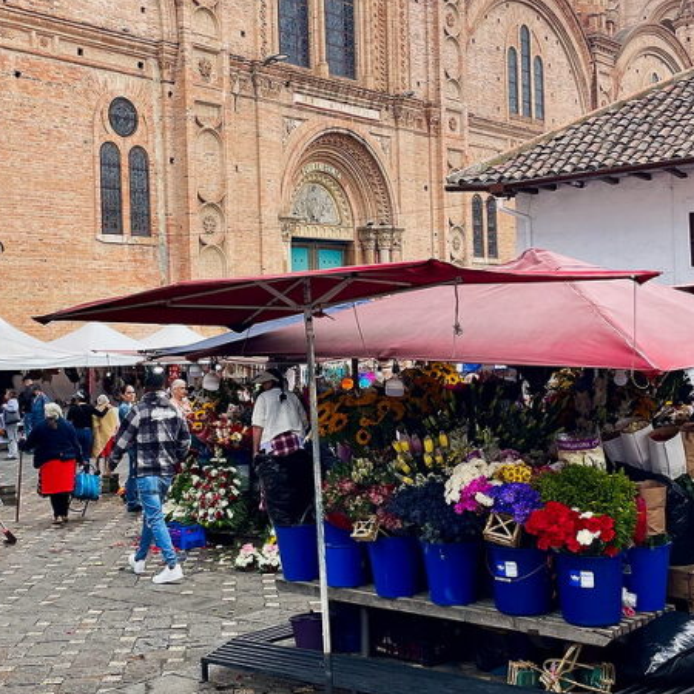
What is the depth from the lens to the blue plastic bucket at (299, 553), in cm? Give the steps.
Edges: (296, 525), (296, 583)
True span across the view ~ 37.2 cm
Span in the image = 583 - 525 = 58 px
Focal length ~ 1140 px
Depth = focal length * true span / span in the image = 1140 * 37.2 / 58 = 731.2 cm
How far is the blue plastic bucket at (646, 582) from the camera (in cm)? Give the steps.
Edges: (649, 545), (646, 614)
True span across the view ~ 38.8 cm
Span in the image = sqrt((649 - 646)**2 + (614 - 545)**2) = 69 px
Depth = focal length * true span / span in the image = 1140 * 38.8 / 69 = 641.0 cm
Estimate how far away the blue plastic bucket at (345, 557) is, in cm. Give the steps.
Edges: (339, 528), (344, 589)
True span across the view ~ 37.9 cm
Span in the image = sqrt((344 - 339)**2 + (589 - 528)**2) = 61 px
Depth = focal length * true span / span in the image = 1140 * 37.9 / 61 = 708.3 cm
